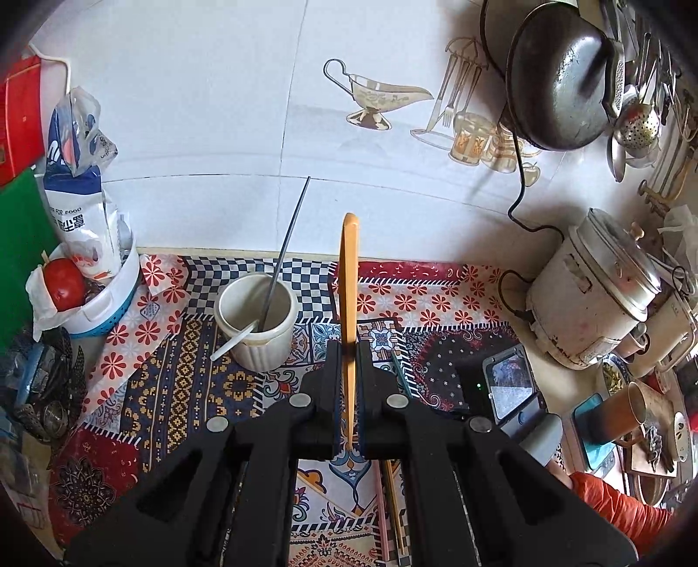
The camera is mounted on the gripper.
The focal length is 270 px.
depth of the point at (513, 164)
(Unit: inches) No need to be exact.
13 in.
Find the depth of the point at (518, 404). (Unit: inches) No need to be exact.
7 in.
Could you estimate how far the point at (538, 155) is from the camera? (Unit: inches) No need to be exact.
13 in.
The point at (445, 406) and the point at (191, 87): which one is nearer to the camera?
The point at (191, 87).
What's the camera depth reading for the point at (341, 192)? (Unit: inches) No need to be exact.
14 in.
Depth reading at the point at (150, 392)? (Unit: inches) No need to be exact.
10 in.
